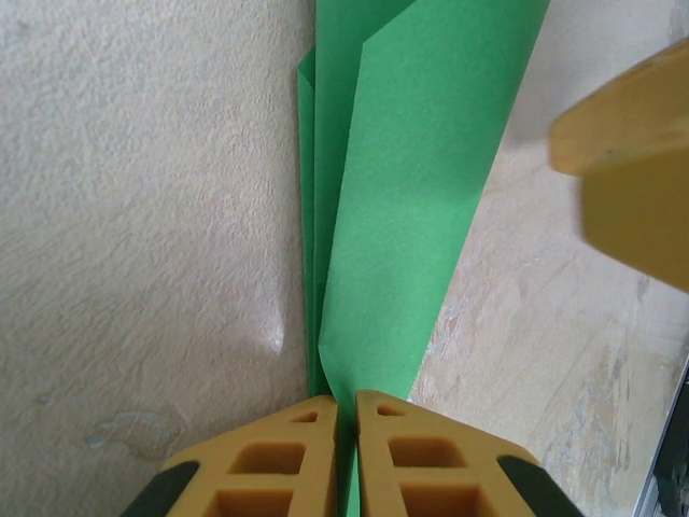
[request] how far should the hand go to the side and up or down to be in front of the paper near (409, 215)
[reply] right 1.5 cm, then up 3.8 cm
[request] Is the paper near (409, 215) still farther away than 3 cm along the line the tool tip is pointing? (Y/N)
[reply] N
